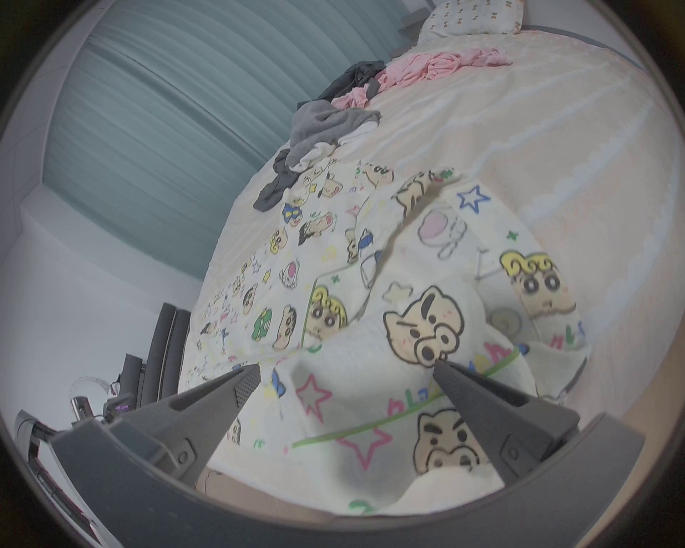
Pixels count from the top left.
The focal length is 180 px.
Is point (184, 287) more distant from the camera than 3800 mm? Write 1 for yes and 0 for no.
0
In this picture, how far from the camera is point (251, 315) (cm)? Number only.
25.9
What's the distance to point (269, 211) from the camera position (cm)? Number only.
45.5
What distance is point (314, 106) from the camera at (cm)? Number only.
34.3
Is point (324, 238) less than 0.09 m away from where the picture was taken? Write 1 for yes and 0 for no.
0
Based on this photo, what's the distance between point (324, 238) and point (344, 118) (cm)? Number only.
27.7
